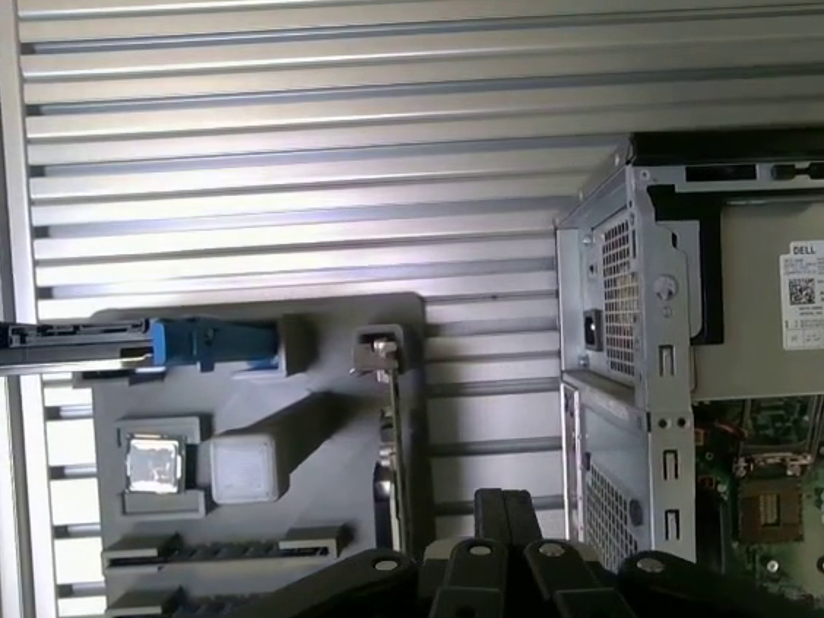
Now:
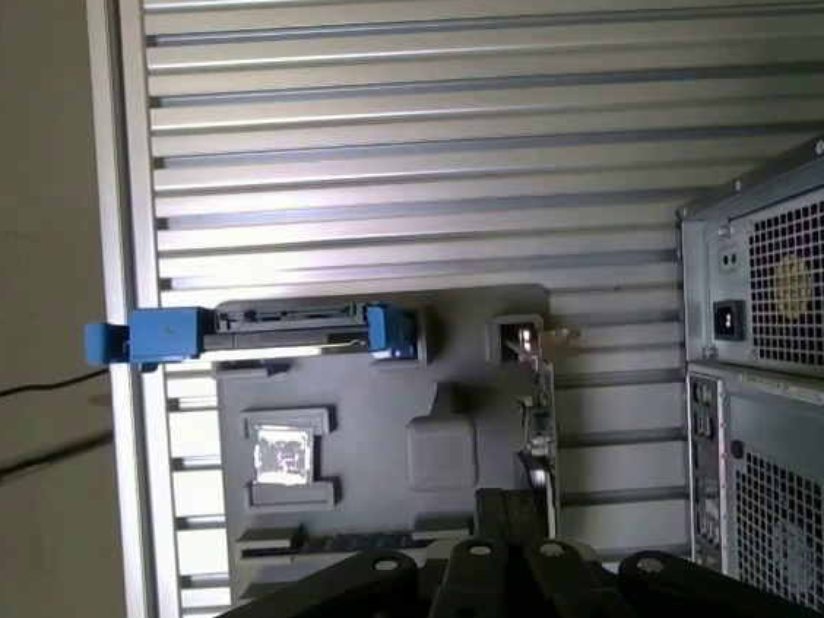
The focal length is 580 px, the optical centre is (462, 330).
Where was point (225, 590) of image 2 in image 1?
[101, 599]
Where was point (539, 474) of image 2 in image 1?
[386, 485]
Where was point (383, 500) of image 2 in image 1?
[257, 508]
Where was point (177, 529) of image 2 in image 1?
[55, 538]
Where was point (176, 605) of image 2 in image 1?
[53, 614]
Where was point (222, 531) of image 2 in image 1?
[98, 539]
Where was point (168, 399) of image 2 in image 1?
[46, 408]
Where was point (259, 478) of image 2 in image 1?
[131, 487]
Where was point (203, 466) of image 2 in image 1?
[82, 475]
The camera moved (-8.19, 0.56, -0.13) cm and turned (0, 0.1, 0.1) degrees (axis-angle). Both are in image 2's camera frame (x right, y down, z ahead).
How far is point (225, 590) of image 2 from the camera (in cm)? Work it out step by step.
In image 1: (101, 599)
Lens distortion: small
Corrected for the turn = (101, 599) rotated by (0, -0.1, -0.1) degrees = (100, 600)
Disparity in x = 100 - 225 = -125 px
Pixels from centre = 100 - 462 = -362 px
Depth = (focal length * move right - pixels from centre * move ahead) / disparity = (580 * (-8.19) - (-362) * (-0.13)) / (-125) = (-4750.2 - 47.06) / (-125) = -4797.26 / (-125) = 38.4 cm
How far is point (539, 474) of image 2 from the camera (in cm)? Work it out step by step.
In image 1: (386, 485)
Lens distortion: small
Corrected for the turn = (386, 485) rotated by (0, -0.1, -0.1) degrees = (385, 485)
Disparity in x = 385 - 539 = -154 px
Pixels from centre = 385 - 462 = -77 px
Depth = (focal length * move right - pixels from centre * move ahead) / disparity = (580 * (-8.19) - (-77) * (-0.13)) / (-154) = (-4750.2 - 10.01) / (-154) = -4760.21 / (-154) = 30.9 cm
